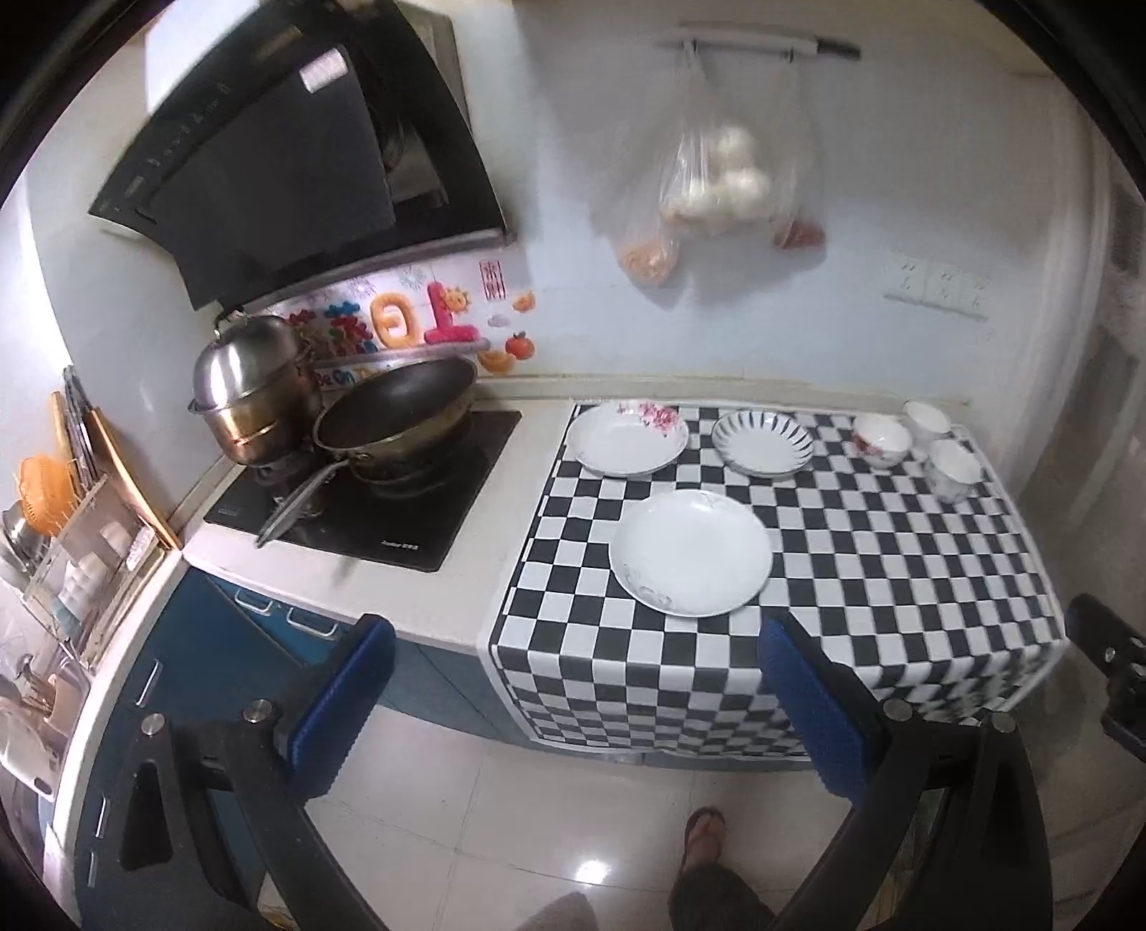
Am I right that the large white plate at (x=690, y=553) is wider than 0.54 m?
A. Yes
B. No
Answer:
B.
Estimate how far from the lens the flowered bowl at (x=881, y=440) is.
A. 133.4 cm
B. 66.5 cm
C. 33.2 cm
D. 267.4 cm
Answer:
B.
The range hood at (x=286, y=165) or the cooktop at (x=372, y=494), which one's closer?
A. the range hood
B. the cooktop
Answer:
A.
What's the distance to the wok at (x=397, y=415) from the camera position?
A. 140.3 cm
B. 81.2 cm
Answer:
B.
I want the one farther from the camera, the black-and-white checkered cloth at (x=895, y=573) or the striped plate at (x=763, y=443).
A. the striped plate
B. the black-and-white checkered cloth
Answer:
A.
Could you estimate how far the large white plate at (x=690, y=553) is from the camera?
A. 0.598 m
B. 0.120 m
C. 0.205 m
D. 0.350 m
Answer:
A.
